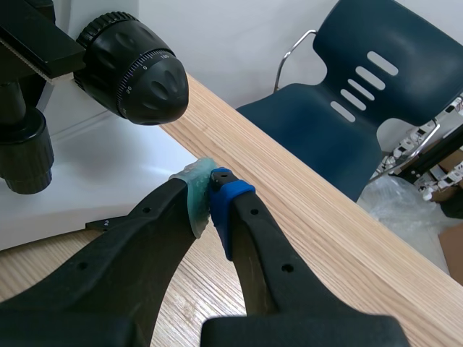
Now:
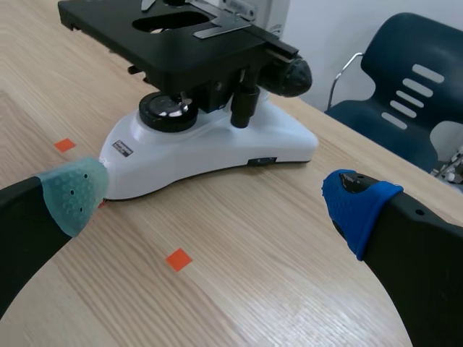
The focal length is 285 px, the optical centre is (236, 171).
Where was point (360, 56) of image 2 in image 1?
[313, 34]
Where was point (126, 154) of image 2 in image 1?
out of view
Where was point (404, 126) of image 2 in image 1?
[352, 119]
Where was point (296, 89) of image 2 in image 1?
[151, 116]
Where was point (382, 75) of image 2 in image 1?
[334, 59]
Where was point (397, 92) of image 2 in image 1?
[349, 80]
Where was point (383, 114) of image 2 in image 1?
[332, 103]
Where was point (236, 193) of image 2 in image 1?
hidden
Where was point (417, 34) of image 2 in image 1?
[376, 16]
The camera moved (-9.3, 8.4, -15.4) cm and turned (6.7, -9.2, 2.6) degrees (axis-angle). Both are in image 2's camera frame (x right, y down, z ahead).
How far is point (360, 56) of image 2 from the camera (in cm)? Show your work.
Same point in image 1: (313, 34)
Lens distortion: small
Corrected for the turn = (313, 34) rotated by (-6.7, 9.2, -2.6) degrees = (354, 62)
Disparity in x = 354 - 360 = -6 px, too small to triangulate
Depth by eye ~ 109.2 cm
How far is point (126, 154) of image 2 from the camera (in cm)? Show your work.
Same point in image 1: out of view, so can't triangulate
Depth by eye ~ 29.5 cm
